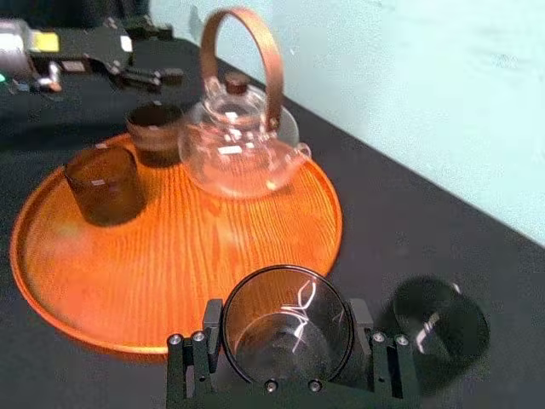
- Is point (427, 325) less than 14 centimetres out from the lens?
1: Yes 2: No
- 2: No
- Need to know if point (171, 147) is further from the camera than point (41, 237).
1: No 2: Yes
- 2: Yes
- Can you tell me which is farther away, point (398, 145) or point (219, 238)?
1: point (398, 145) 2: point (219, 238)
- 1: point (398, 145)
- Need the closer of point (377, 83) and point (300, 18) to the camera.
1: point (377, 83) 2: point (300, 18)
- 1: point (377, 83)
